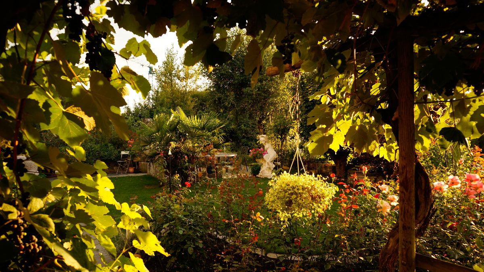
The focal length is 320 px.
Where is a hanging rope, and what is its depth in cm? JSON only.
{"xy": [297, 112], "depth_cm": 281.6}
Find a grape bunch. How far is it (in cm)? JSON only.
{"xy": [99, 53], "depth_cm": 103.4}
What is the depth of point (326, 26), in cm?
117.5
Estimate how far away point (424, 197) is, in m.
1.552
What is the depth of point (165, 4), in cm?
98.1
